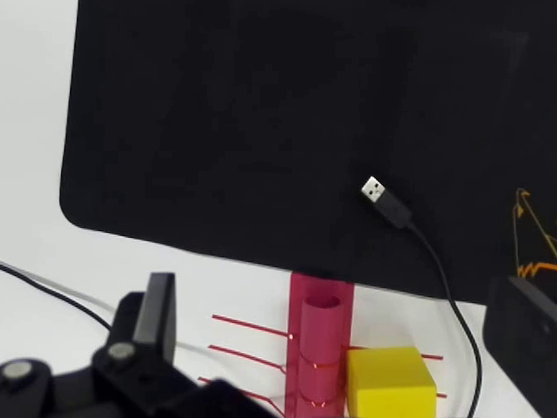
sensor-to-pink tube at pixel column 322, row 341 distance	40.2 cm
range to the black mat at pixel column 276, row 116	38.0 cm
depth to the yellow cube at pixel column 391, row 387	38.4 cm
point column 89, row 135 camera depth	38.5 cm
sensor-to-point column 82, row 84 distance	37.6 cm
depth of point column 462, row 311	42.4 cm
